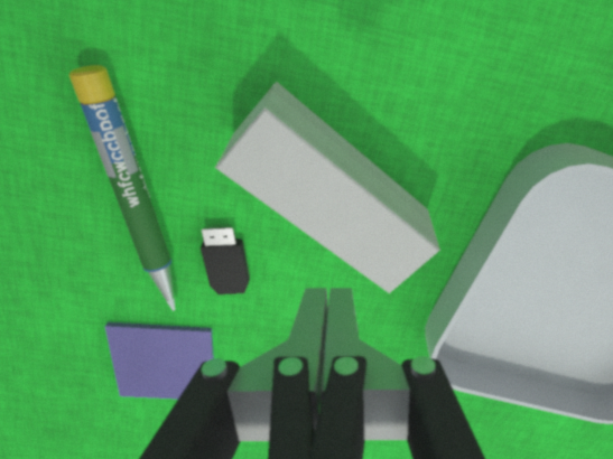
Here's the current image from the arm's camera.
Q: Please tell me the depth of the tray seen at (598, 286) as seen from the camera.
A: Approx. 24.2 centimetres.
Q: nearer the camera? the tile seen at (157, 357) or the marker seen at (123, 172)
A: The marker.
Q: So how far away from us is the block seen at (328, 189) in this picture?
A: Approx. 18.8 centimetres.
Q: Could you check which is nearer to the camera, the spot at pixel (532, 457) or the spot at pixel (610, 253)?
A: The spot at pixel (610, 253).
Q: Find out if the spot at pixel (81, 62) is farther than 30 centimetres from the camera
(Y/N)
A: N.
